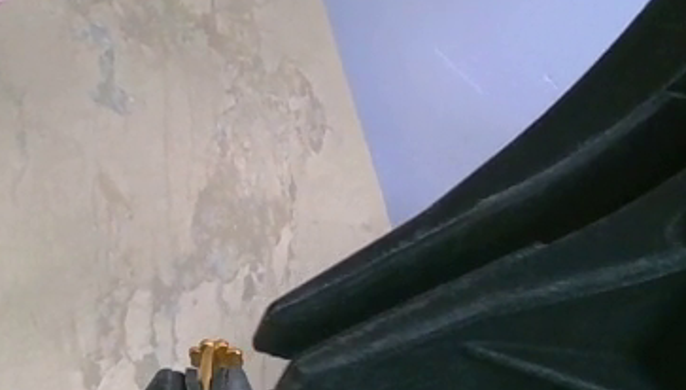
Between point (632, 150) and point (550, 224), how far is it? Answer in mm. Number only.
21
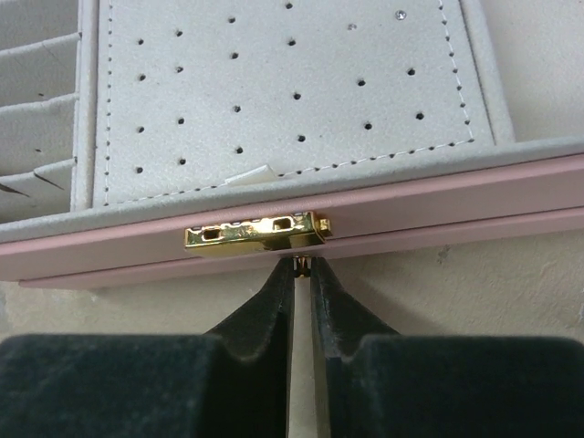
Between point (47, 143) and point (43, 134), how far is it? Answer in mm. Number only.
4
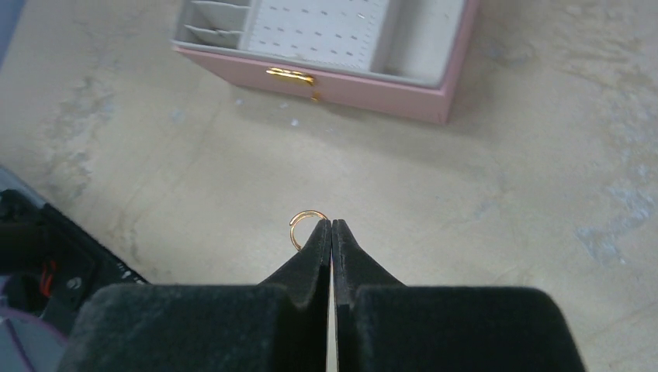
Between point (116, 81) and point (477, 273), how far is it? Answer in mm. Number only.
458
